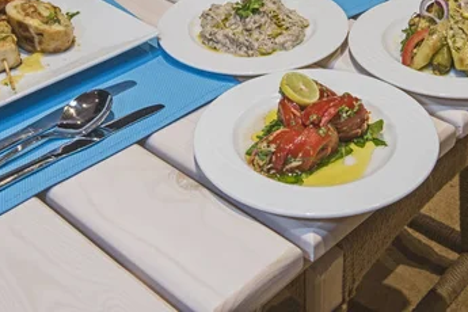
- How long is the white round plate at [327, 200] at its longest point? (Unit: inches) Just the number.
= 7.8
